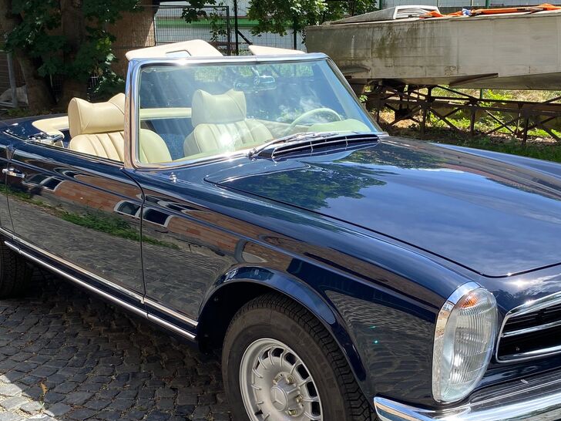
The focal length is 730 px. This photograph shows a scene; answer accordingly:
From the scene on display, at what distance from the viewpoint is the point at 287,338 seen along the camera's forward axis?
9.03ft

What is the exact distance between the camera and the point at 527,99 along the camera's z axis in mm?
14412

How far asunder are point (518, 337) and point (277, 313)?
889 millimetres

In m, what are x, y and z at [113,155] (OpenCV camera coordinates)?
(-0.97, -0.32, 4.30)

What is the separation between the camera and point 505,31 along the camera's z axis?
9860 millimetres

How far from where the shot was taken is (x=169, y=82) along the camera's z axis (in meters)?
3.85

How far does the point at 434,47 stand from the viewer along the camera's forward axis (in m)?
10.7

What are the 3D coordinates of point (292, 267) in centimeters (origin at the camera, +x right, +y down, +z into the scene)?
(5, 22, 274)

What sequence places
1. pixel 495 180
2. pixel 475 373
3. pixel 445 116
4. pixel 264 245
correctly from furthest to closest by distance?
pixel 445 116 → pixel 495 180 → pixel 264 245 → pixel 475 373

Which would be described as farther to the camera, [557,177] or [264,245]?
[557,177]

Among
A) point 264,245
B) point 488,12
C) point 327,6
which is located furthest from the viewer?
point 327,6

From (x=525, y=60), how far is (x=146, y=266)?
771 cm

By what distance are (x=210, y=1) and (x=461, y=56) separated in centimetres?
517

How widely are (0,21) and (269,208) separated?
12.9 meters

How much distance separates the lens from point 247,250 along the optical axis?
2.94 meters

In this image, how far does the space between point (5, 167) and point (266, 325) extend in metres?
2.54

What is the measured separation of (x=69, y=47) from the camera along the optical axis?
45.7 feet

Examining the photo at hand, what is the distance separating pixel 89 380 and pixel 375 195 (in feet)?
6.30

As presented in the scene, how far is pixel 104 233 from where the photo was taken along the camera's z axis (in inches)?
149

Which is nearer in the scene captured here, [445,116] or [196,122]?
[196,122]

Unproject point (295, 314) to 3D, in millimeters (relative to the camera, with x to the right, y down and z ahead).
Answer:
(57, 393, 2740)

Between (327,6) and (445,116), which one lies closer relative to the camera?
(445,116)

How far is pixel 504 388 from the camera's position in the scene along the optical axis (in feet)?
8.22
